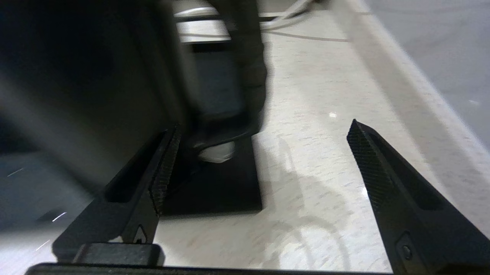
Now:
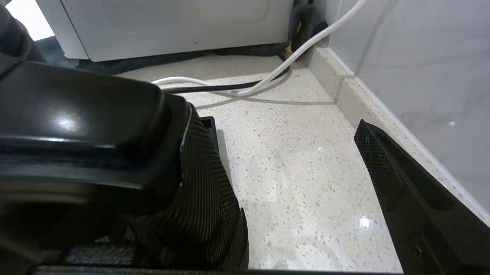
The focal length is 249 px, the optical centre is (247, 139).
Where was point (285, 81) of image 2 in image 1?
[304, 20]
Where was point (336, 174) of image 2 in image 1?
[341, 96]
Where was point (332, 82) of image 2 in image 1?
[348, 20]
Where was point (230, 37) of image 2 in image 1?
out of view
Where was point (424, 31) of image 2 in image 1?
out of view
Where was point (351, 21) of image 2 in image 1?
out of view
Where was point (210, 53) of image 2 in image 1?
out of view
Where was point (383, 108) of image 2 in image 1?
[390, 41]
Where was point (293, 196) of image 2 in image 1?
[302, 109]
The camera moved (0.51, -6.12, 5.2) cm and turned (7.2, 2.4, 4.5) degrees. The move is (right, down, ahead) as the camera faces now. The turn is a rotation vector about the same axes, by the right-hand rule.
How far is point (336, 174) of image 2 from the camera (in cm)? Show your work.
In image 1: (341, 96)
Lens distortion: small
Corrected for the turn = (341, 96) rotated by (-7.2, -2.4, -4.5) degrees = (326, 121)
Disparity in y = 121 − 174 = -53 px
Pixels from centre = 121 − 139 = -18 px
Depth = (focal length × move down − pixels from centre × move ahead) / disparity = (249 × (-6.12) − (-18) × 5.2) / (-53) = (-1523.88 − (-93.6)) / (-53) = -1430.28 / (-53) = 27.0 cm
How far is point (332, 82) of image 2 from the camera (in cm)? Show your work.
In image 1: (348, 20)
Lens distortion: small
Corrected for the turn = (348, 20) rotated by (-7.2, -2.4, -4.5) degrees = (324, 51)
Disparity in y = 51 − 82 = -31 px
Pixels from centre = 51 − 139 = -88 px
Depth = (focal length × move down − pixels from centre × move ahead) / disparity = (249 × (-6.12) − (-88) × 5.2) / (-31) = (-1523.88 − (-457.6)) / (-31) = -1066.28 / (-31) = 34.4 cm
